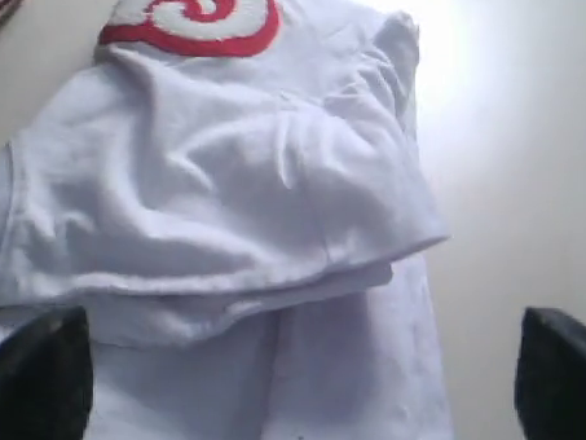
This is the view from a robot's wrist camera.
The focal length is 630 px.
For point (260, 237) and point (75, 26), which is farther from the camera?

point (75, 26)

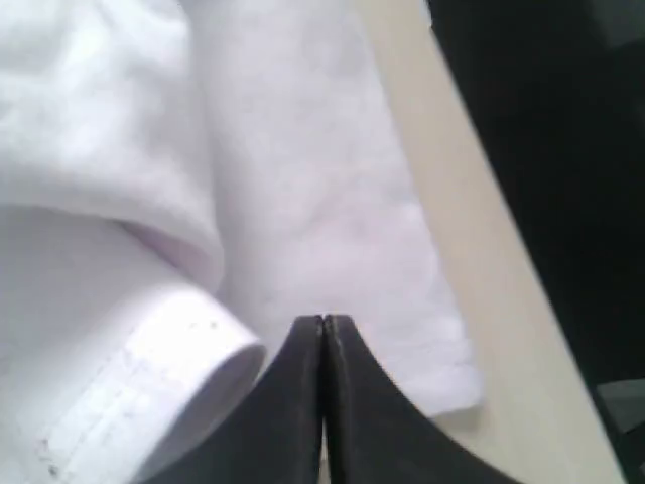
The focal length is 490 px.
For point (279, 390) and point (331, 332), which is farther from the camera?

point (331, 332)

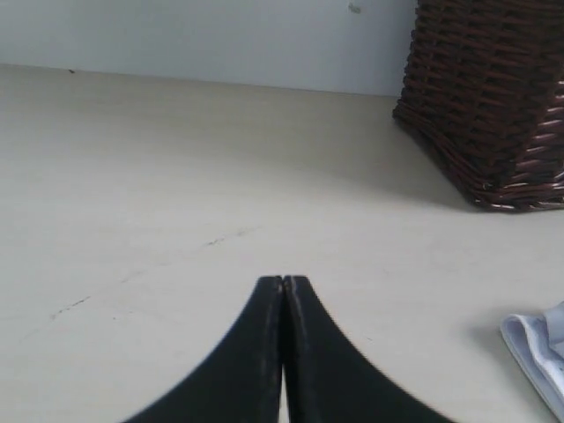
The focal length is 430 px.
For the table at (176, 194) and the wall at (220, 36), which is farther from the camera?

the wall

